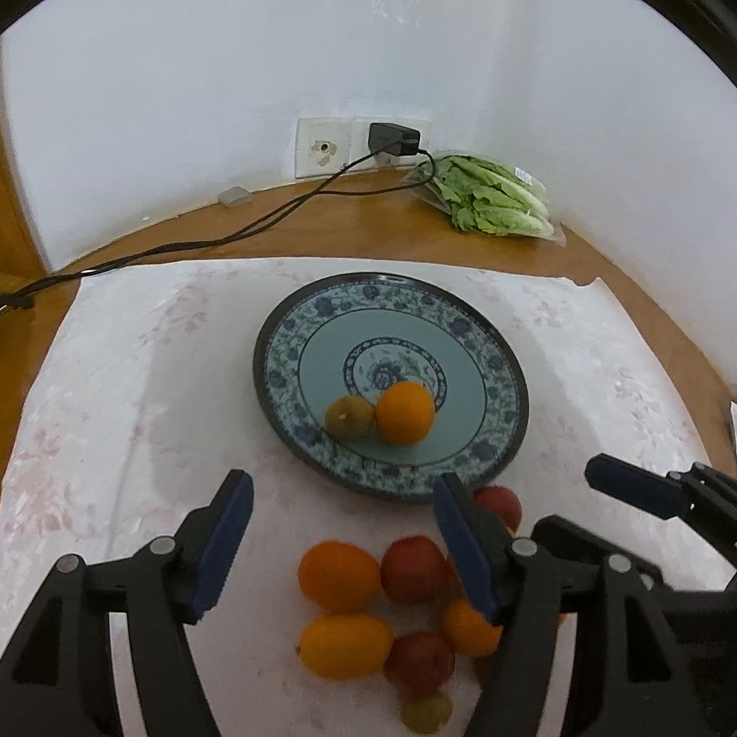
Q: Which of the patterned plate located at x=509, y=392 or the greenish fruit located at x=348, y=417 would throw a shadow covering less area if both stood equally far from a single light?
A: the greenish fruit
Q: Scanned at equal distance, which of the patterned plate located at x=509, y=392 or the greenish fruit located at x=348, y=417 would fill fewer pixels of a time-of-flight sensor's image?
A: the greenish fruit
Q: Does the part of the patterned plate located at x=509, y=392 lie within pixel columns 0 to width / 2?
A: no
